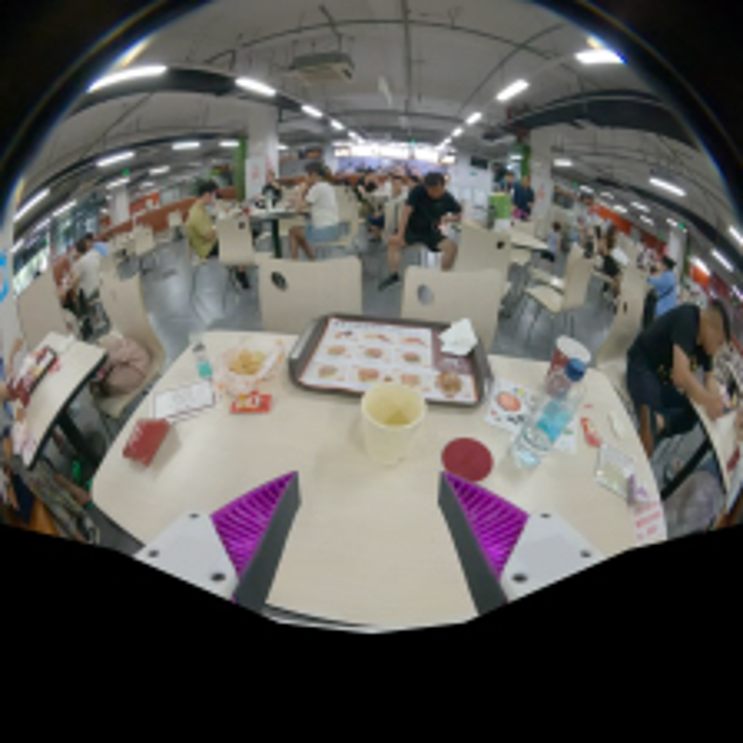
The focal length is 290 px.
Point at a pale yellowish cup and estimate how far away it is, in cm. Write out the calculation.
Pixel: (393, 412)
Opposite edges: (394, 383), (394, 462)
Span in the image = 462 - 383 = 79 px
Physical span ≈ 12.2 cm
Distance from the camera = focal length · physical span / span in the image = 290 · 12.2 / 79 = 44.8 cm
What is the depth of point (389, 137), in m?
5.54
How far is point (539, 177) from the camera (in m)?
4.42
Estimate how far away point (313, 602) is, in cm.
26.9
